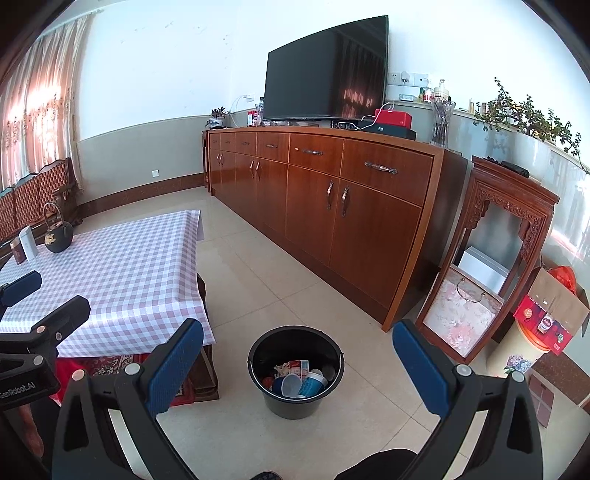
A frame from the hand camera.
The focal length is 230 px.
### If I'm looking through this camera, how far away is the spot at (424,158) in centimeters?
around 58.9 cm

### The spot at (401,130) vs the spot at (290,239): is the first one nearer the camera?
yes

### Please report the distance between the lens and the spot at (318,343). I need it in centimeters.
around 62.5 cm

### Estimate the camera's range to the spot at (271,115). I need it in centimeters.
around 157.1 cm

